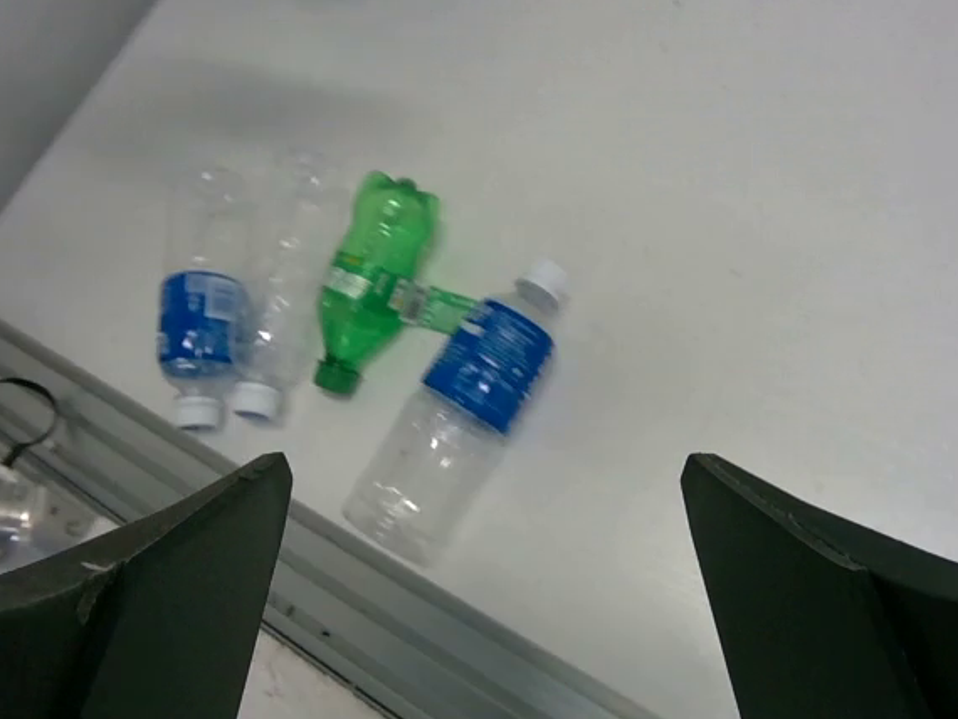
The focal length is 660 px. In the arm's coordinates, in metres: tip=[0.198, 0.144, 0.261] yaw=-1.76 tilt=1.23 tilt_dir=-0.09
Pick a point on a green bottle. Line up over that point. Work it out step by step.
Green bottle: at (385, 246)
Spot straight below the gripper: (615, 564)
Offset right in the picture ~ -0.134 m
Offset up in the picture ~ 0.213 m
Picture right, in the arm's axes = (cos(yaw), sin(yaw)) = (cos(-1.76), sin(-1.76)) = (-0.188, -0.982)
Picture up, in the arm's axes = (-sin(yaw), cos(yaw)) = (0.982, -0.188)
Move = offset right * picture right + offset up * picture up = -0.134 * (-0.188, -0.982) + 0.213 * (0.982, -0.188) = (0.234, 0.092) m
Goal = tip + move = (0.198, 0.144) + (0.234, 0.092) = (0.432, 0.236) m
Distance to move = sqrt(0.234**2 + 0.092**2) = 0.251 m
Lined up to begin with (within 0.02 m)? 0.251 >= 0.02, so no
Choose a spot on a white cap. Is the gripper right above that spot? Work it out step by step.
White cap: at (257, 400)
Spot straight below the gripper: (615, 564)
Offset right in the picture ~ -0.232 m
Offset up in the picture ~ 0.114 m
Picture right, in the arm's axes = (cos(yaw), sin(yaw)) = (cos(-1.76), sin(-1.76)) = (-0.188, -0.982)
Picture up, in the arm's axes = (-sin(yaw), cos(yaw)) = (0.982, -0.188)
Move = offset right * picture right + offset up * picture up = -0.232 * (-0.188, -0.982) + 0.114 * (0.982, -0.188) = (0.156, 0.206) m
Goal = tip + move = (0.198, 0.144) + (0.156, 0.206) = (0.354, 0.350) m
Distance to move = sqrt(0.156**2 + 0.206**2) = 0.258 m
Lined up (within 0.02 m)? 0.258 >= 0.02, so no
